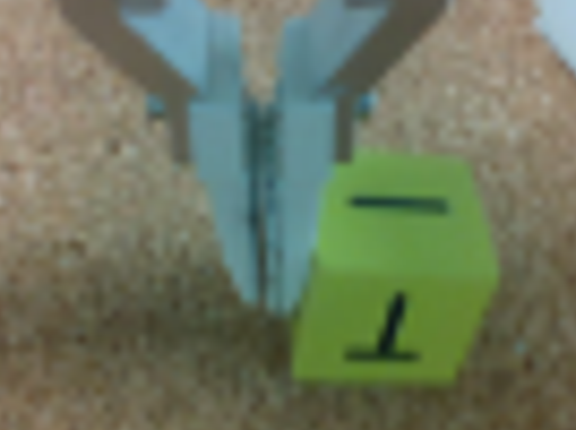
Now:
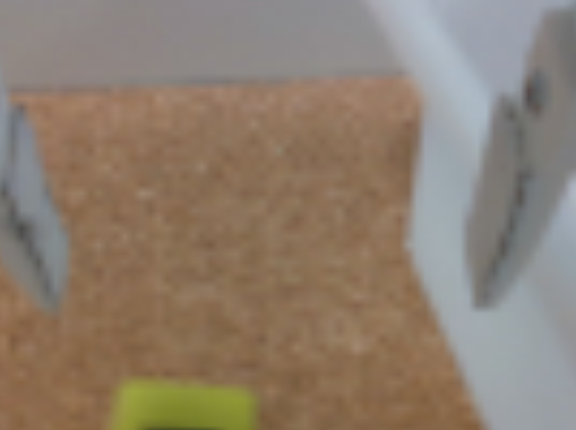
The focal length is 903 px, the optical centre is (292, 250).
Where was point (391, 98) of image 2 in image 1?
out of view
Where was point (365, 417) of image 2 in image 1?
[546, 205]
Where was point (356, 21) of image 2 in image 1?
out of view
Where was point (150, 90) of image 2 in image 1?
out of view
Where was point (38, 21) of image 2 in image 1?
out of view
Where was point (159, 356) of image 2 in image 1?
hidden
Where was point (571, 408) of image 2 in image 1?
out of view
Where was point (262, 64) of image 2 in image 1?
out of view
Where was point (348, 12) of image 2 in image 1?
out of view
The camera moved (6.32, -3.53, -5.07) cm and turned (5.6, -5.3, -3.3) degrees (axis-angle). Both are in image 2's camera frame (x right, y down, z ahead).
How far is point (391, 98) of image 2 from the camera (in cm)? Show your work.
Match in image 1: out of view, so can't triangulate
Depth by eye ≈ 41.0 cm
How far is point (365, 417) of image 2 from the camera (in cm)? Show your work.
Match in image 1: (546, 205)
Lens distortion: small
With the camera's turn undone = (546, 205) rotated by (-5.6, 5.3, 3.3) degrees = (639, 311)
Parallax in x = 639 − 365 = 274 px
Pixels from centre = 639 − 292 = 347 px
Depth = (focal length × move right − pixels from centre × move ahead) / parallax = (903 × 6.32 − 347 × (-5.07)) / 274 = (5706.96 − (-1759.29)) / 274 = 7466.25 / 274 = 27.2 cm
